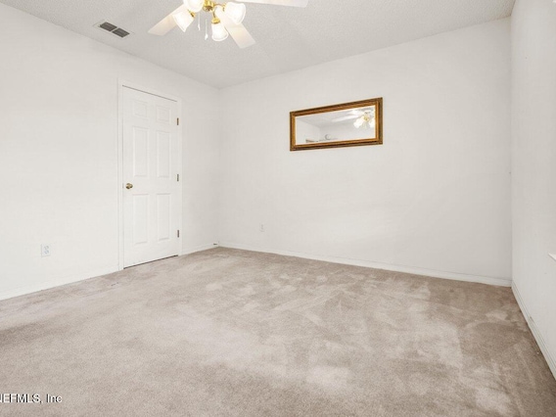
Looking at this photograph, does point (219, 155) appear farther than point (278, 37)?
Yes

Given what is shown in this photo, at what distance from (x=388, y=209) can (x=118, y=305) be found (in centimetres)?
300

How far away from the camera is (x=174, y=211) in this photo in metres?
4.18

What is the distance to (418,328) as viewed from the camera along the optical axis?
6.85 feet

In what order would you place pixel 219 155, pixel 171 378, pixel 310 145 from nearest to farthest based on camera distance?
pixel 171 378
pixel 310 145
pixel 219 155

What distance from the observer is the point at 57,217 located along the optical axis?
2.90 meters

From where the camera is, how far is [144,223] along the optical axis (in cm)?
377

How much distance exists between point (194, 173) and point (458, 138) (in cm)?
346

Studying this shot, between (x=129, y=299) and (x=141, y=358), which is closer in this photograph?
(x=141, y=358)

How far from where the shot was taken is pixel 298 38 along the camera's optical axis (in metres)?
3.27

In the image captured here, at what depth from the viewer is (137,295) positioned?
8.75 feet

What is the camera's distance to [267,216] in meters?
4.49

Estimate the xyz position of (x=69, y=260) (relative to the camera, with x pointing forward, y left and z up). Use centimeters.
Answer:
(302, 220, -55)

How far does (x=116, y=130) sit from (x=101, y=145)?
270mm

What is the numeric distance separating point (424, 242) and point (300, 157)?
1.92m

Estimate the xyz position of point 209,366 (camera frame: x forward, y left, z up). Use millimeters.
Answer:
(1601, 377, -870)

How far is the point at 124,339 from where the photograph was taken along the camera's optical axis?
1876mm

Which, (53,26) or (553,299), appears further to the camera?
(53,26)

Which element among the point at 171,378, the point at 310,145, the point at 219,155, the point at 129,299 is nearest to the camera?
the point at 171,378

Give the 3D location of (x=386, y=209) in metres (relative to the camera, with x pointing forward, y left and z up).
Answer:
(3.57, -1.29, -0.02)

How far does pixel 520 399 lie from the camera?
4.54ft

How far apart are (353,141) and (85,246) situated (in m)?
3.37

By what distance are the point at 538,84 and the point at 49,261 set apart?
4.26 m
